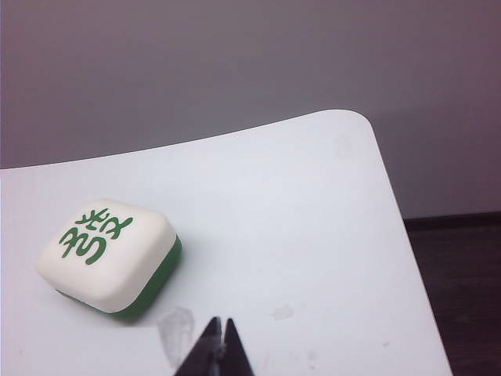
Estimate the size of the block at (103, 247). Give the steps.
True size ≈ 10.0 cm
Endpoints: (65, 224), (162, 285)
Size in the image = sqrt((162 - 65)^2 + (285 - 224)^2) = 115 px
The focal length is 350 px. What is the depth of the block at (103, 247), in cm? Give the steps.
Depth = focal length * true size / size in the image = 350 * 10.0 / 115 = 30.4 cm
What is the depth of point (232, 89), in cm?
78.3
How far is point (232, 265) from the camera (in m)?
0.322
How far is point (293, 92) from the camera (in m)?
0.778
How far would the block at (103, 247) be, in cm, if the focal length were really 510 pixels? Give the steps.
Depth = focal length * true size / size in the image = 510 * 10.0 / 115 = 44.3 cm
